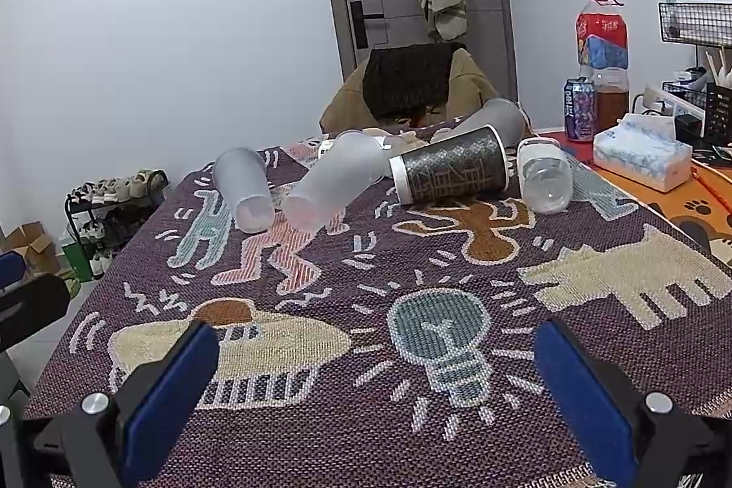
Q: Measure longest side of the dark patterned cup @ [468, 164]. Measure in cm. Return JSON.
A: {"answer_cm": 14.0}
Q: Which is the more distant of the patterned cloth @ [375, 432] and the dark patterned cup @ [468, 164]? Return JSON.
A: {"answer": "dark patterned cup"}
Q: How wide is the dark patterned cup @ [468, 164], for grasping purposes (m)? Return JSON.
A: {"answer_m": 0.071}
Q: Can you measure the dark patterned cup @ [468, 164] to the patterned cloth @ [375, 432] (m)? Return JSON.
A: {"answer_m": 0.333}
